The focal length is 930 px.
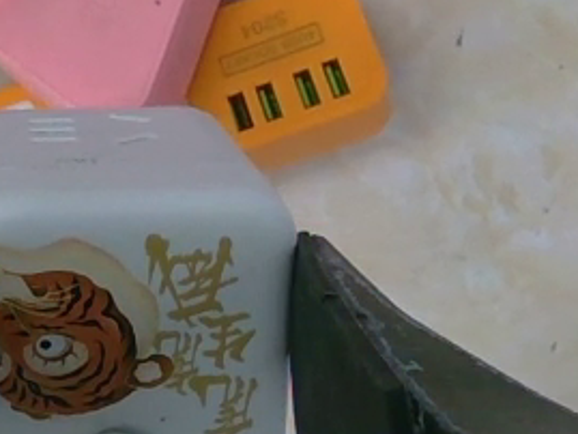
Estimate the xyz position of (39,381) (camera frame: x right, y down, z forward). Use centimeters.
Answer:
(-3.6, 2.4, 13.4)

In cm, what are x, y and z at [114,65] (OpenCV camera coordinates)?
(-5.2, -4.5, 27.0)

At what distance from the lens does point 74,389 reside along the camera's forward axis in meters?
0.14

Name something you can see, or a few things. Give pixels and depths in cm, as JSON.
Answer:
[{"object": "plug", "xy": [104, 301], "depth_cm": 13.2}, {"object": "orange USB socket", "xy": [286, 87], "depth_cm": 29.4}]

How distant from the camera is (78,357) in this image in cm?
13.4

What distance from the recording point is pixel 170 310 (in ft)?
0.45

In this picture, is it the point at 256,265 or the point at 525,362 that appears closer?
the point at 256,265

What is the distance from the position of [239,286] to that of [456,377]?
0.155 feet

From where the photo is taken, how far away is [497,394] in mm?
92

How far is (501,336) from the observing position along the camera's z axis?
0.35 meters

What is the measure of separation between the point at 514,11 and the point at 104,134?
21.2cm

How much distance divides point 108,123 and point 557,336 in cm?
23.0

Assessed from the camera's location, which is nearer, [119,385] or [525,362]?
[119,385]

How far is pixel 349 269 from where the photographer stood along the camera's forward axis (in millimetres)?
129

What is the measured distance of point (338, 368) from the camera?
0.366ft

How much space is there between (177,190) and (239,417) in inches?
1.47

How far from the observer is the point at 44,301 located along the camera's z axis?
0.13 metres

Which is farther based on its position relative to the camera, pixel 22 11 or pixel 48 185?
pixel 22 11
